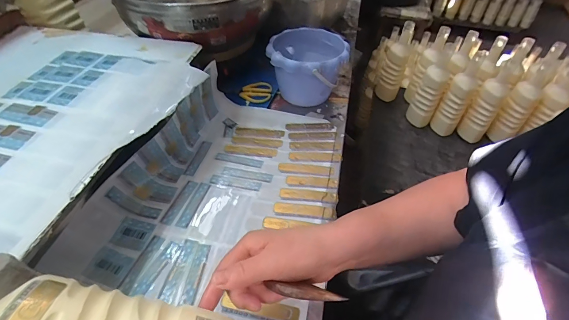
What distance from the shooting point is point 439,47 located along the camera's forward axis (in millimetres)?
973

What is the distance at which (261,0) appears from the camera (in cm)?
58.0

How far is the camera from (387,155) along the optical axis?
0.959m

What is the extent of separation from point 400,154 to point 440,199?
2.077ft

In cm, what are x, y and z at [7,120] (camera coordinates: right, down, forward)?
(-36.5, -5.2, 41.5)

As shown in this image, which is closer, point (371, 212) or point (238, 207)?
point (371, 212)

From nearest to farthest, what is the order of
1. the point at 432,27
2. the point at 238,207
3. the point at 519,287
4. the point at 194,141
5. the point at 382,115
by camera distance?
the point at 519,287, the point at 238,207, the point at 194,141, the point at 382,115, the point at 432,27

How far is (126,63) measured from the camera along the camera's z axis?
0.507 meters

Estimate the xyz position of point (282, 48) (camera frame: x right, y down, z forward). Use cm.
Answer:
(-0.3, -24.0, 67.8)

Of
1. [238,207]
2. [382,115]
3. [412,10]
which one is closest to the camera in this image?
[238,207]

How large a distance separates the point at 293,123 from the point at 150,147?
0.267 m

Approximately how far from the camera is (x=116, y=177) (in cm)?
44.6

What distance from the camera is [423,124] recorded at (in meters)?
1.012

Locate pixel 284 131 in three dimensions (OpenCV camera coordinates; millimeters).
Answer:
(0, -54, 598)

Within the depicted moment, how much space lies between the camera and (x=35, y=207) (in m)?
0.320

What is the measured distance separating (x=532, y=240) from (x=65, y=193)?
0.421 metres

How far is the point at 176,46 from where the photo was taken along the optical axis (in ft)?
1.786

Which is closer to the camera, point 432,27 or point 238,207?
point 238,207

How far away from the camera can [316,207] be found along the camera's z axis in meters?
0.473

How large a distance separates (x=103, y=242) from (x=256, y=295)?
0.786 ft

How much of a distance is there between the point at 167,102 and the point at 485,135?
92.3 cm

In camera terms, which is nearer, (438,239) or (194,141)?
(438,239)

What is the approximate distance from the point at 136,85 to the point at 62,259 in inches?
9.89
